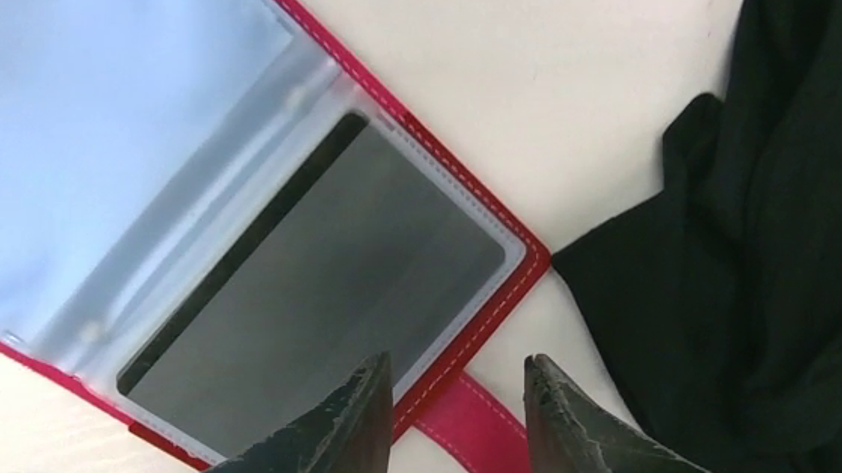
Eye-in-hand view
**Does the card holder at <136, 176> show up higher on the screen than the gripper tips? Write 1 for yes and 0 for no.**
1.

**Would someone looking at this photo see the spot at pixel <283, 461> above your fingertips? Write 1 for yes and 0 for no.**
0.

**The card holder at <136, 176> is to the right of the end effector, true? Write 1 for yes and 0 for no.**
0

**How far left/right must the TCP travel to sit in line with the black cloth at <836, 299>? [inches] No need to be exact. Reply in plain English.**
Measured left/right from the fingertips, the black cloth at <836, 299> sits 4 inches right.

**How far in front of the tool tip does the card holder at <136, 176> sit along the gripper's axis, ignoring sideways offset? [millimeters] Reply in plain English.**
Looking down the gripper's axis, the fingertips are behind the card holder at <136, 176> by 26 millimeters.

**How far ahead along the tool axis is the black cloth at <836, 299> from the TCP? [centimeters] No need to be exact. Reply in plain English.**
The approach-axis offset between the TCP and the black cloth at <836, 299> is 3 centimeters.

